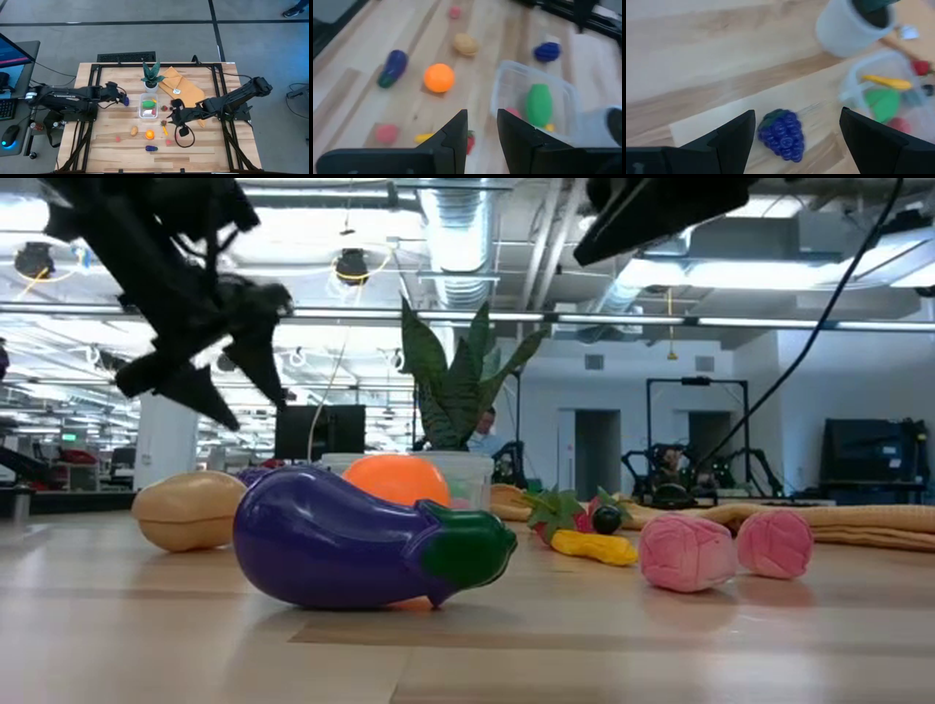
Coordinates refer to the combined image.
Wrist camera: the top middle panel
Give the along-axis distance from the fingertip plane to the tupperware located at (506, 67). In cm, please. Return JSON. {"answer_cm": 20.7}
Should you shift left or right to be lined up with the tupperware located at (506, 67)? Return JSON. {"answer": "right"}
